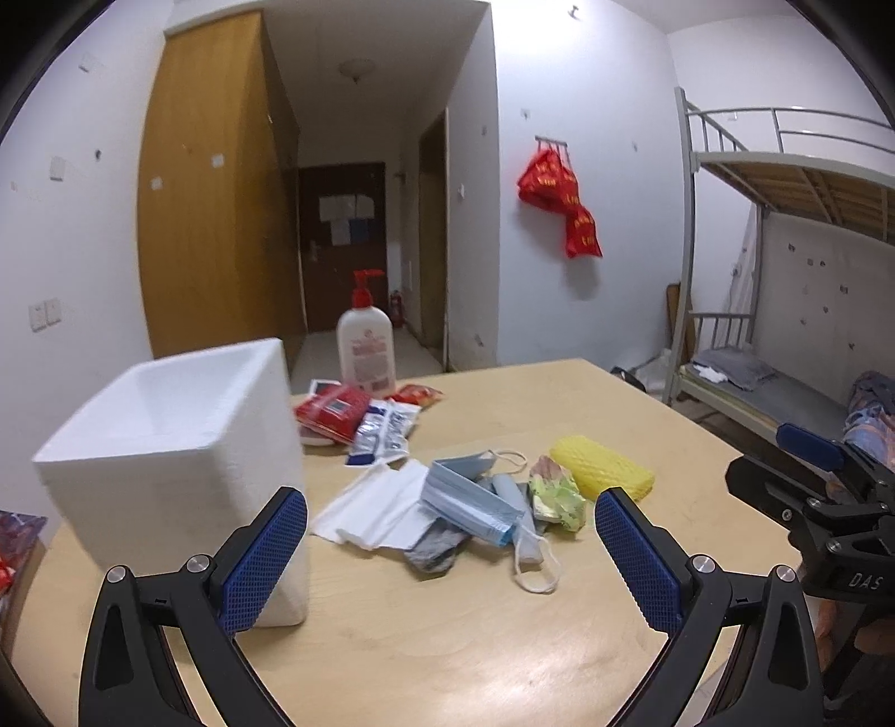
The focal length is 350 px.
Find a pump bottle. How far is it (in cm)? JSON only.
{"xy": [366, 347], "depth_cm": 48.4}
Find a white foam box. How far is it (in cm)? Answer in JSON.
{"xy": [168, 442], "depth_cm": 12.2}
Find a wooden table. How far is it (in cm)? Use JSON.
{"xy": [447, 615], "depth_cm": 20.9}
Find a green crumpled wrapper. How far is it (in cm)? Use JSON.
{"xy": [553, 498], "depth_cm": 28.8}
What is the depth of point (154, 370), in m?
0.235
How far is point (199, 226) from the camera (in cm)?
118.0
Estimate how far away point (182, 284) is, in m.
1.252
